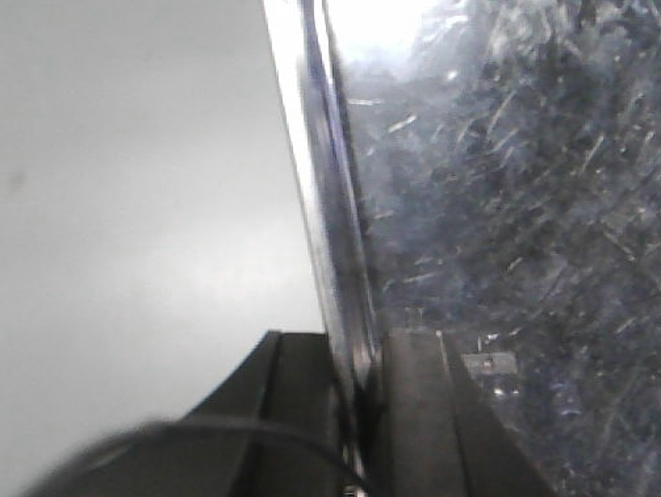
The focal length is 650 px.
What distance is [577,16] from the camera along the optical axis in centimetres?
16.2

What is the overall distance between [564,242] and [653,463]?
0.07 m

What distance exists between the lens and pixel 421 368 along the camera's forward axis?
0.343ft

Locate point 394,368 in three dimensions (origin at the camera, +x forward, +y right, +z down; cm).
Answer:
(10.4, 1.0, 1.9)

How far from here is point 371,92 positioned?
6.36 inches

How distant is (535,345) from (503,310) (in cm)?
1.3

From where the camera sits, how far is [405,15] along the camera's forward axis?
0.524 ft

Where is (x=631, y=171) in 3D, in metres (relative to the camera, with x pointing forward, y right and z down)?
(0.166, 0.078, -0.020)

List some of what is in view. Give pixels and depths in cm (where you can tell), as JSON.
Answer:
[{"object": "grey floor", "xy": [99, 189]}, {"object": "scratched silver tray", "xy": [532, 213], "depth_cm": 16.7}]

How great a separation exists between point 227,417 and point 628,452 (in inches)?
5.23

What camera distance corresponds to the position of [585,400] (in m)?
0.17

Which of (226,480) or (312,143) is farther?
(312,143)

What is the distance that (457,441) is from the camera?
8.6 cm

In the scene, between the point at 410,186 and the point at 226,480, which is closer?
the point at 226,480

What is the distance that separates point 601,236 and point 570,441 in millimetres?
56

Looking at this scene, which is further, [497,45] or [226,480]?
[497,45]

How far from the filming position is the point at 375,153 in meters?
0.16

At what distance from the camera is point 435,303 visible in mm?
169
